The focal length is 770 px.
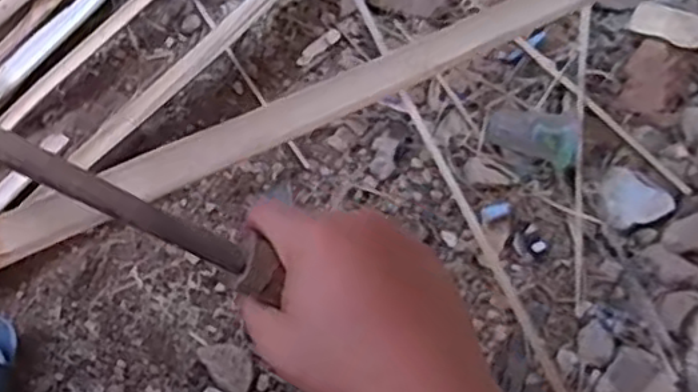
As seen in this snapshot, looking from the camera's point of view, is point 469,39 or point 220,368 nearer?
point 469,39

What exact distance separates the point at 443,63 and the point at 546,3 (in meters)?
0.067

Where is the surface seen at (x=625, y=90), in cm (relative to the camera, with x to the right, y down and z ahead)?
(31.6, -12.9, 103.1)

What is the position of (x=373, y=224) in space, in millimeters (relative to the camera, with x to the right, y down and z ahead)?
(8, 13, 373)

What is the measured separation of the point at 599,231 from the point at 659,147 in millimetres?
132

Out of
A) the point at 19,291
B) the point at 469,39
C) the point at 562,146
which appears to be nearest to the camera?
the point at 469,39

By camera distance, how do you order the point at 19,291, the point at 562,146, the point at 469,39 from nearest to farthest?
the point at 469,39 → the point at 19,291 → the point at 562,146

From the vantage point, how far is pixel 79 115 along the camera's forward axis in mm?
861

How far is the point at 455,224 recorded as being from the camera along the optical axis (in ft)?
3.050

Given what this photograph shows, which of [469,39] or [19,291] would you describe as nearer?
[469,39]

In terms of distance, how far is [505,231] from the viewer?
3.112 feet

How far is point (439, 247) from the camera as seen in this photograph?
3.043ft

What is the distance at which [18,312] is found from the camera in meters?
0.751

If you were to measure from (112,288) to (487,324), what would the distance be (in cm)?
40.7

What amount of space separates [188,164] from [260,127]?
0.043 m

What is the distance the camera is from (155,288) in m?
0.815

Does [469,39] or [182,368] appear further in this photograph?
[182,368]

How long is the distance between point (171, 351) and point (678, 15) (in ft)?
2.276

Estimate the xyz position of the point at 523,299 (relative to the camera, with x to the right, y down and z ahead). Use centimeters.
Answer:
(17.5, 10.9, 89.7)

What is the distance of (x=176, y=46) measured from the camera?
0.927 metres

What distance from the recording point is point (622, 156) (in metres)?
0.999

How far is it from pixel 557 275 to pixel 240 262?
64.7 centimetres

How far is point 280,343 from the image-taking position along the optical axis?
0.370 metres
